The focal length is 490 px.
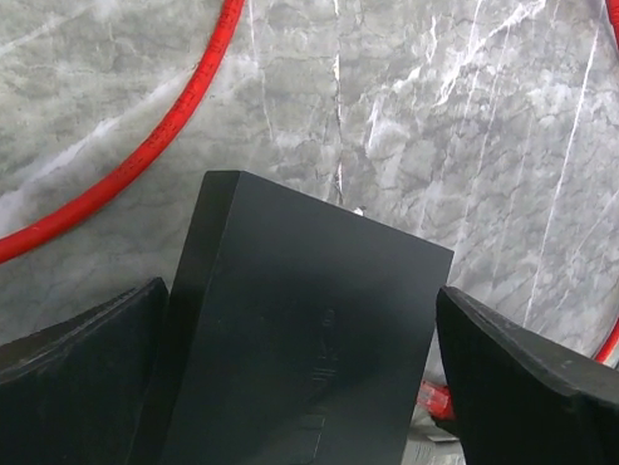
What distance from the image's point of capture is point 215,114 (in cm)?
16.0

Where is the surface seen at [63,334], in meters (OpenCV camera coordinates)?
(-0.050, 0.021, 0.100)

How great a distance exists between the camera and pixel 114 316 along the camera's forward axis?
0.376 feet

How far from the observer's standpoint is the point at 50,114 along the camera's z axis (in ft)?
0.438

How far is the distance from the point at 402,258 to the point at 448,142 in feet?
0.268

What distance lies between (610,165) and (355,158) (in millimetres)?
217

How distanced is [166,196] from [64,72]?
0.044 metres

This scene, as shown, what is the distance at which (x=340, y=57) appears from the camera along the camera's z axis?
0.610ft

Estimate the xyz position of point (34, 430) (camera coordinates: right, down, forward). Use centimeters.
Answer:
(-4.6, 3.3, 8.2)

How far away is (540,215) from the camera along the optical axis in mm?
274

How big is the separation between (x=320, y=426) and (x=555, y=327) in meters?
0.204

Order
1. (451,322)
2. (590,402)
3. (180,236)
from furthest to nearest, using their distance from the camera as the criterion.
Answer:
(180,236), (451,322), (590,402)

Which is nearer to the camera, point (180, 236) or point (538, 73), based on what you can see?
point (180, 236)

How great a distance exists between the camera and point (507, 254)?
26.0 centimetres

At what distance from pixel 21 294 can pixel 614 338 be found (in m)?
0.358

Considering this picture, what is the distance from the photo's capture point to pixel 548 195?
0.277 metres

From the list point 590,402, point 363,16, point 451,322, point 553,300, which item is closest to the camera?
point 590,402

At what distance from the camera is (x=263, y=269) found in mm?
137

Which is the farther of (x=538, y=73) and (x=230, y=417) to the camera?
(x=538, y=73)

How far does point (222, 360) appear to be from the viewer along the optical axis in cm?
13.2

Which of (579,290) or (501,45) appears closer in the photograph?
(501,45)

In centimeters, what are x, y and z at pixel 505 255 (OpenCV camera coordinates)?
(10.4, 1.2, 25.8)

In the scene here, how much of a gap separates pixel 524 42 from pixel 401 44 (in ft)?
0.295
